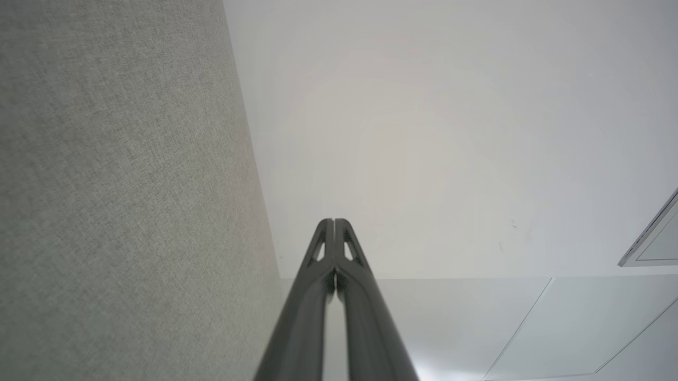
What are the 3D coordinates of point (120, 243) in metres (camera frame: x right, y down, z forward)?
(-0.132, 0.039, 0.151)

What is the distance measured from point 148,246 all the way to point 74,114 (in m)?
0.092

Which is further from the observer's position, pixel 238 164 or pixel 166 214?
pixel 238 164

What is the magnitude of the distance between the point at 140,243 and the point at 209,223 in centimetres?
8.4

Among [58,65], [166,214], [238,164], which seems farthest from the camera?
[238,164]

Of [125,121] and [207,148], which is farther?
[207,148]

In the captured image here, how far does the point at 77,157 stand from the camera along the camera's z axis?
0.127m

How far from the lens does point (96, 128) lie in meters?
0.138

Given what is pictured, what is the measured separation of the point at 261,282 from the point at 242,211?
5.53 inches

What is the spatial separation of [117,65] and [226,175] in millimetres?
153

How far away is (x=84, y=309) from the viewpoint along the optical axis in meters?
0.129

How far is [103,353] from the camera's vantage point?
0.458ft

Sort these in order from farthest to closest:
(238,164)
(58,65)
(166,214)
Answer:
(238,164) → (166,214) → (58,65)

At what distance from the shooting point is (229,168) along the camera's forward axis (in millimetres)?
296

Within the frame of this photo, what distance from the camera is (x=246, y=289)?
33.5cm

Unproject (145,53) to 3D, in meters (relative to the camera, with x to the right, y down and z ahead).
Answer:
(-0.135, -0.089, 0.174)

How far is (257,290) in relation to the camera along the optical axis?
1.254ft

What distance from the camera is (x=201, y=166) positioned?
23.9 cm

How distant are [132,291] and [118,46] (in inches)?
6.05

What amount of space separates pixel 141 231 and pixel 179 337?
0.101 meters

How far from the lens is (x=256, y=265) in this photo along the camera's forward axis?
14.94 inches

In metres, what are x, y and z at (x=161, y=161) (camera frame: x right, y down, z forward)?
(-0.130, -0.014, 0.187)

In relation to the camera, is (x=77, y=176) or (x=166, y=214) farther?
(x=166, y=214)
